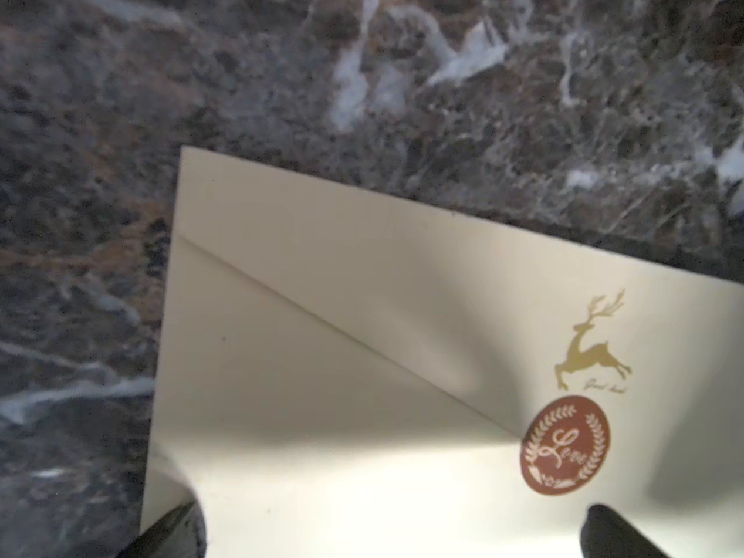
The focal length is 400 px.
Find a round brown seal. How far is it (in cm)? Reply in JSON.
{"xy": [564, 446], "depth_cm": 11.8}
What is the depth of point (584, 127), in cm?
9.9
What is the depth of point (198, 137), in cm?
7.9
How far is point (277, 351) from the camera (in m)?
0.092
